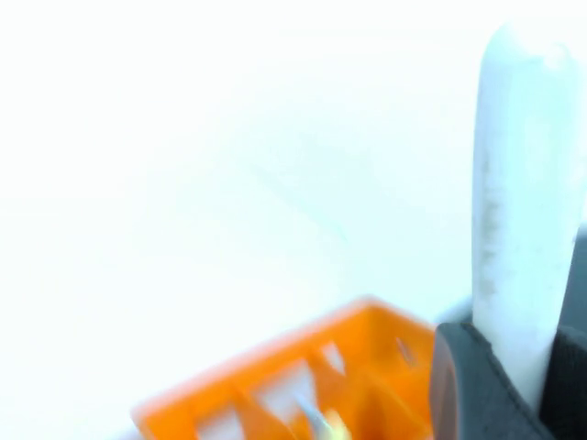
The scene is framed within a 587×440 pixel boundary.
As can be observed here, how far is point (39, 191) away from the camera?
374 mm

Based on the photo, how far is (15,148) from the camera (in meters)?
0.367

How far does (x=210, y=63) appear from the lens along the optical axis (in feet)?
1.345

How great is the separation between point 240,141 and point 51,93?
135 mm

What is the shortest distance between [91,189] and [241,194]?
11.1 cm

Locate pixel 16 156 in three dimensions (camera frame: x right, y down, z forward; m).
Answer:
(-0.180, -0.047, 0.367)

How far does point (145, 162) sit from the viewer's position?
0.398 m

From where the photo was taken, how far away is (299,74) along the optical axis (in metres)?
0.444

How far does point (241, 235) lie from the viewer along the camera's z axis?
17.30 inches

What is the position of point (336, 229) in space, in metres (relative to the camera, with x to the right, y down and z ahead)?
(0.040, 0.002, 0.481)

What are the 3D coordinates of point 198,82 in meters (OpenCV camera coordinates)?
(-0.067, -0.106, 0.408)

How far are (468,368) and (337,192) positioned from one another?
1.273 feet

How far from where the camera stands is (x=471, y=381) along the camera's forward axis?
8.8cm

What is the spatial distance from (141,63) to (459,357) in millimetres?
351

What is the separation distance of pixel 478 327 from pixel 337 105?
0.373 metres

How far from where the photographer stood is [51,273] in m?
0.386

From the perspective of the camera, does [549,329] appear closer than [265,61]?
Yes

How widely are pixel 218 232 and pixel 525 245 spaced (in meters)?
0.345

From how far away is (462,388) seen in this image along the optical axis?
0.086m

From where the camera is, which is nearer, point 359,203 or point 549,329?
point 549,329

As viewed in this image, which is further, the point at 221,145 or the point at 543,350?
the point at 221,145
